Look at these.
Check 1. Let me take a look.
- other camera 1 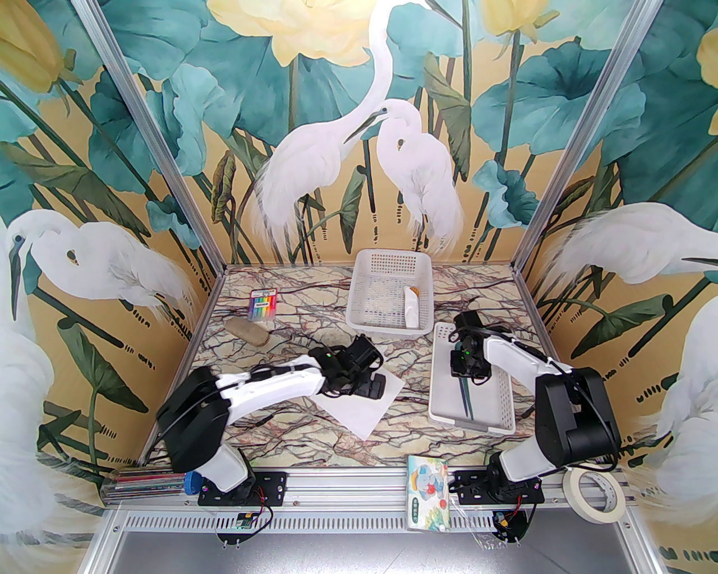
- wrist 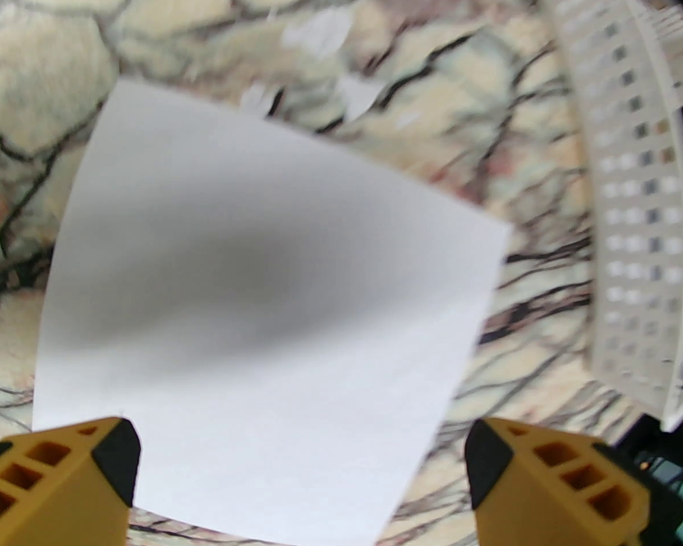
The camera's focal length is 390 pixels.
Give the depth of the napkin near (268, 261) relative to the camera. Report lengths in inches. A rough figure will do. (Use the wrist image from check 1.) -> 6
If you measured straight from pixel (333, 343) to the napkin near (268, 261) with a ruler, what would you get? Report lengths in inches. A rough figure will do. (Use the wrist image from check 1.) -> 2
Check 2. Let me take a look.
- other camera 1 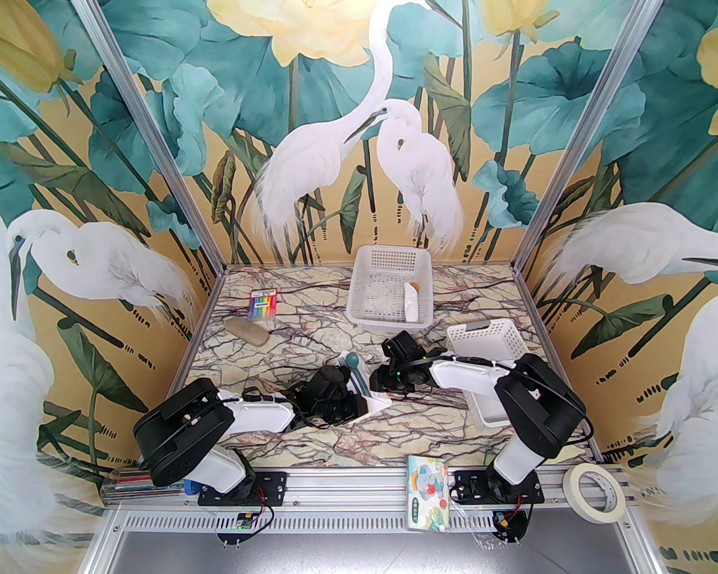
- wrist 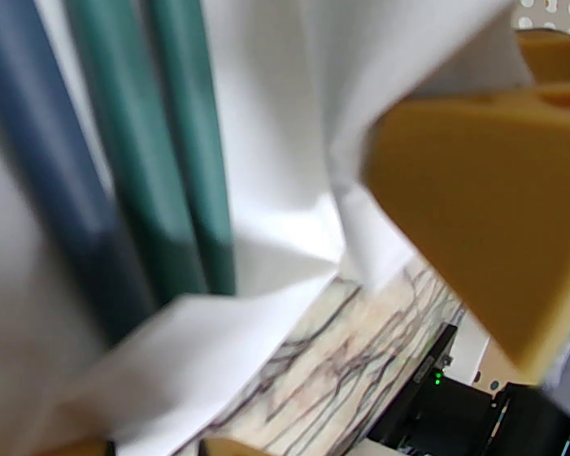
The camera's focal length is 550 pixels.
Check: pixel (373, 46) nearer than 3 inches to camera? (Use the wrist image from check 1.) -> No.
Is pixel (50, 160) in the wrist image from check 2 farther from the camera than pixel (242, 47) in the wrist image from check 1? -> No.
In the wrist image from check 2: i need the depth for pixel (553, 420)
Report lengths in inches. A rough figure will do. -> 13
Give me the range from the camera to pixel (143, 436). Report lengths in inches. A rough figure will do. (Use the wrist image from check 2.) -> 4
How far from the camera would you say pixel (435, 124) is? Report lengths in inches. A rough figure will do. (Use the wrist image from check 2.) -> 3
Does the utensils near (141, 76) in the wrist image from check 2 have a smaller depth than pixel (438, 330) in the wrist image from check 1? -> Yes.
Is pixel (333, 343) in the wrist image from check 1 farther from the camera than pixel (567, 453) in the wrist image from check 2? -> No.
